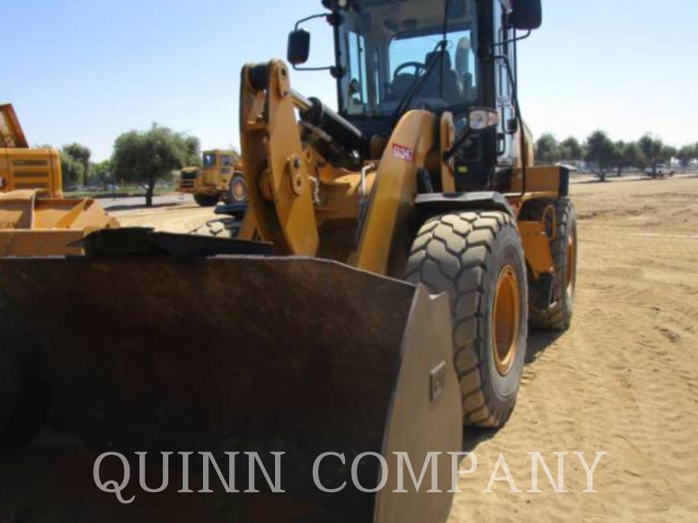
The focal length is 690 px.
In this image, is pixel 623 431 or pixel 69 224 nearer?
pixel 623 431

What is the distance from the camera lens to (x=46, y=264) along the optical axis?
2997 millimetres

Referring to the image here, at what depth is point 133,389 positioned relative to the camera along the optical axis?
342 centimetres

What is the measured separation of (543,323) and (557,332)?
287mm

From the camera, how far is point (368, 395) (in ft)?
10.00

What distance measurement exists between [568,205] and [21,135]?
385 inches

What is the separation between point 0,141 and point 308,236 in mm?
10589

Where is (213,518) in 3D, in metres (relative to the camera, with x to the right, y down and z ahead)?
(-0.56, 1.05, 2.76)

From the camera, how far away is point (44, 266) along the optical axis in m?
3.01

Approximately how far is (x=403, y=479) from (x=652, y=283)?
25.7 ft

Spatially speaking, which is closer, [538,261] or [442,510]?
[442,510]

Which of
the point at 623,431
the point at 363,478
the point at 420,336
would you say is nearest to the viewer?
the point at 420,336

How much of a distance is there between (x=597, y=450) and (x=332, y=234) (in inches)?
84.3

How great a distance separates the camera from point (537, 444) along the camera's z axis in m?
4.01

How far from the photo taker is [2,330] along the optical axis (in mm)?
3296

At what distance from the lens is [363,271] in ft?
7.99

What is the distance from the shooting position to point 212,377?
3.29 m

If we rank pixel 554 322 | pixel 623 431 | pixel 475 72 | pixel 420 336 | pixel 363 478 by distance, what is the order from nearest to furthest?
pixel 420 336, pixel 363 478, pixel 623 431, pixel 475 72, pixel 554 322

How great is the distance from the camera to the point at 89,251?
9.20 ft

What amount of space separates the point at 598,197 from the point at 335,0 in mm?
25798

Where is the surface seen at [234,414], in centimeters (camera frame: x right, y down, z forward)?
(-55, 73, 327)

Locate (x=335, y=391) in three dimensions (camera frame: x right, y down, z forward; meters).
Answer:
(-0.06, 0.59, 3.09)

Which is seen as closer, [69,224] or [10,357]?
[10,357]
